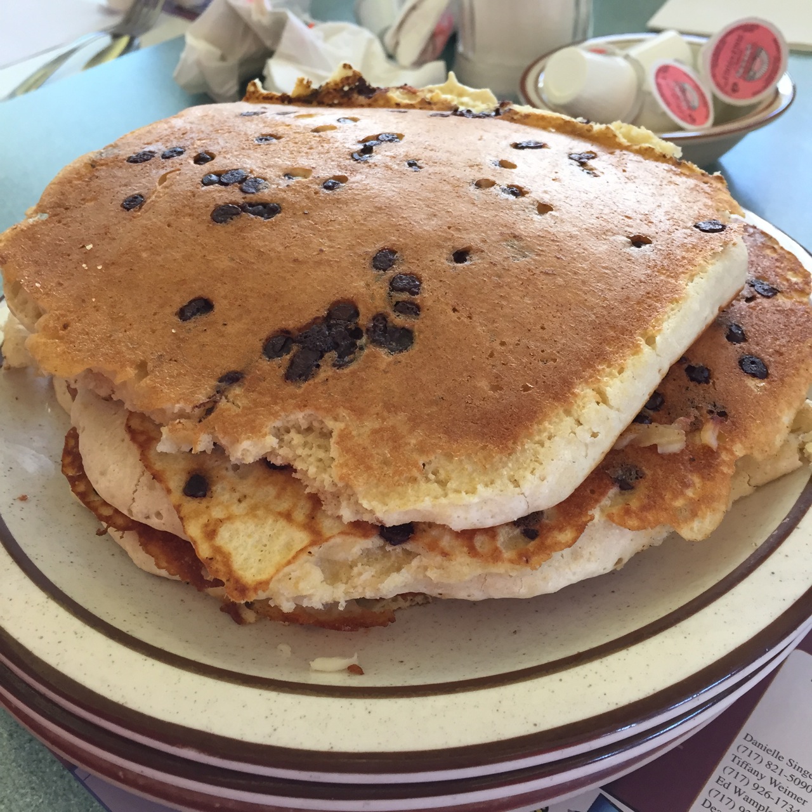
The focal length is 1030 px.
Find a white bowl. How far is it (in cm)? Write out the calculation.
Pixel: (684, 139)
Opposite edges: (526, 68), (770, 122)
Size in pixels = sqrt((770 - 526)^2 + (122 - 68)^2) = 250 px
Physical size: about 10.7 cm
Depth = focal length * physical size / size in pixels = 1030 * 10.7 / 250 = 44.1 cm
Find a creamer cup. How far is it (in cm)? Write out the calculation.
Pixel: (591, 85)
Opposite edges: (544, 73), (638, 96)
Size in pixels = sqrt((638 - 544)^2 + (96 - 73)^2) = 97 px
Physical size: about 4.3 cm
Depth = focal length * physical size / size in pixels = 1030 * 4.3 / 97 = 45.7 cm
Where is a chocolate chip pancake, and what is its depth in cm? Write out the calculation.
Pixel: (530, 556)
Opposite edges: (132, 550), (808, 413)
Size in pixels = sqrt((808 - 132)^2 + (550 - 413)^2) = 690 px
Physical size: about 19.7 cm
Depth = focal length * physical size / size in pixels = 1030 * 19.7 / 690 = 29.4 cm
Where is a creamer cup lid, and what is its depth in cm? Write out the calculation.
Pixel: (745, 61)
Opposite edges: (713, 94), (774, 26)
Size in pixels = sqrt((774 - 713)^2 + (94 - 26)^2) = 91 px
Physical size: about 4.0 cm
Depth = focal length * physical size / size in pixels = 1030 * 4.0 / 91 = 45.3 cm
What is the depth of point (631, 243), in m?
0.306
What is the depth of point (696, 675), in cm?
26.9
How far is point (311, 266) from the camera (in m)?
0.300
